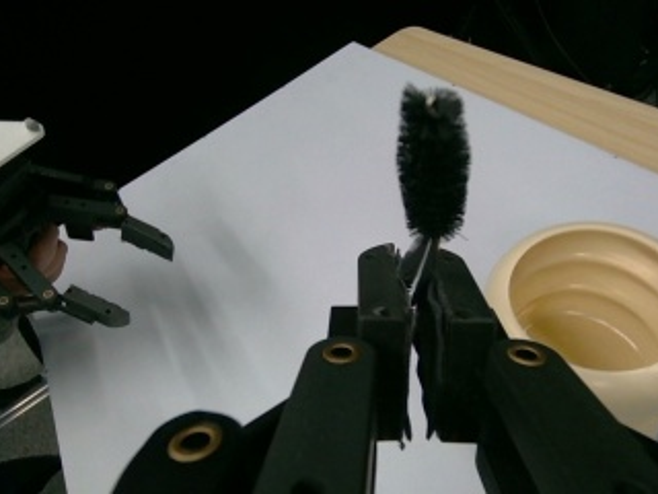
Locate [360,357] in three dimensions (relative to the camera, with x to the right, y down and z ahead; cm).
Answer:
(0.5, 1.7, 7.1)

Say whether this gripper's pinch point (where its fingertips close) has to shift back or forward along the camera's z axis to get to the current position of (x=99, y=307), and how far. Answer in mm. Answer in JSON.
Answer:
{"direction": "forward", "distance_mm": 185}

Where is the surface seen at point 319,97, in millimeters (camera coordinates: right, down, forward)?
(-11, -186, 560)

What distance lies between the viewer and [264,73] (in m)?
0.951

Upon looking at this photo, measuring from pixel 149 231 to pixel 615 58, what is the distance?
135.0 cm

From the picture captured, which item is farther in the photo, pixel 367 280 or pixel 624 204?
pixel 624 204

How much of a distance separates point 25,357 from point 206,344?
4.307ft

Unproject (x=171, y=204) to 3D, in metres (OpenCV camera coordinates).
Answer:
(-0.177, -0.048, 0.521)

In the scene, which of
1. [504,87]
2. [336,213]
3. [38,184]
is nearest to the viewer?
[38,184]

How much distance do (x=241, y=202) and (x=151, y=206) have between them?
0.122 metres

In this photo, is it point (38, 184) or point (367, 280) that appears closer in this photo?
point (367, 280)

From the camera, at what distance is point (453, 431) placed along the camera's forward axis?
7.9cm

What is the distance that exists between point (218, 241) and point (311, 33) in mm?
683

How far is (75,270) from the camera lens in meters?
0.503

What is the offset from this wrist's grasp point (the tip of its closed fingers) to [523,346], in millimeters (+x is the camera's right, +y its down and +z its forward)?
(15, 10, -40)

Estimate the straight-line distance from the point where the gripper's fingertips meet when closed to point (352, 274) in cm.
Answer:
26.4

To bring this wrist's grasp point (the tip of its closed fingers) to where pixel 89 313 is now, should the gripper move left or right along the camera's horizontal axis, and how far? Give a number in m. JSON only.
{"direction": "left", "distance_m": 0.169}

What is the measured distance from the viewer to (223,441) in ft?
0.192

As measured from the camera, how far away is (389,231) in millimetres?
389

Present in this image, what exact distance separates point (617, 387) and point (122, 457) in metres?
0.338

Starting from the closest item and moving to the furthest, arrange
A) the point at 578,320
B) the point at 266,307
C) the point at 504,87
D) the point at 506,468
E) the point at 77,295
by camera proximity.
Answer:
the point at 506,468
the point at 578,320
the point at 77,295
the point at 266,307
the point at 504,87

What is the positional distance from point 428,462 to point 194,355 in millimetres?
211

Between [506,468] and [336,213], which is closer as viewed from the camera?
[506,468]

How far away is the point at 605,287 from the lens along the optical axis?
9.85 inches

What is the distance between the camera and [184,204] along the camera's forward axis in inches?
20.22

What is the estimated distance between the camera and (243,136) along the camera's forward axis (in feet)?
1.845

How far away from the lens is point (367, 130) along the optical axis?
488 millimetres
